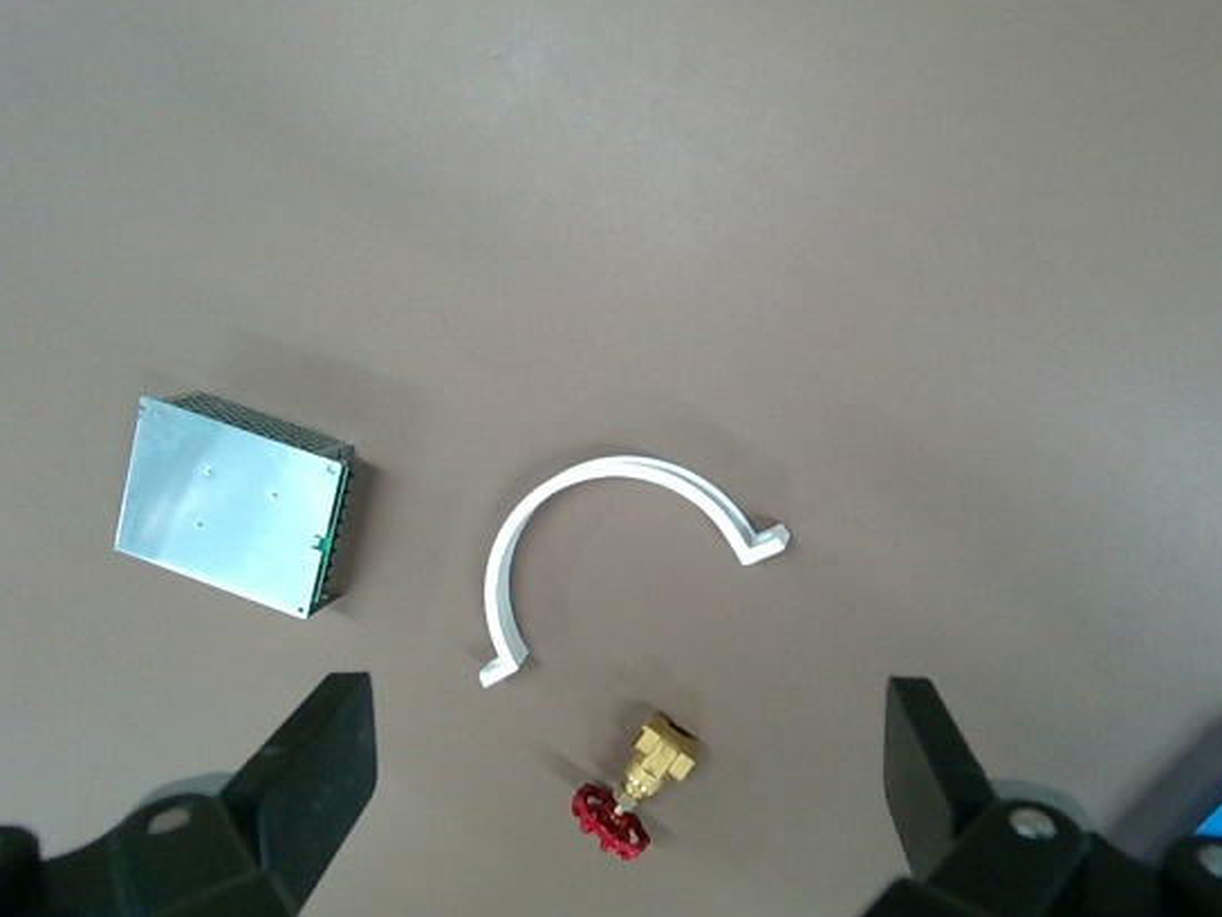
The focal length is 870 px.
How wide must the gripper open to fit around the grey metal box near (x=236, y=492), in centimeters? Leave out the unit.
13.3

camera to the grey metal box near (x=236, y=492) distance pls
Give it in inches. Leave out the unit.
19.8

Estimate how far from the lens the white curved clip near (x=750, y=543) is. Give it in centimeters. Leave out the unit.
48.3

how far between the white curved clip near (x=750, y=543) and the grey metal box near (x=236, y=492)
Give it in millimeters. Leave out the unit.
298

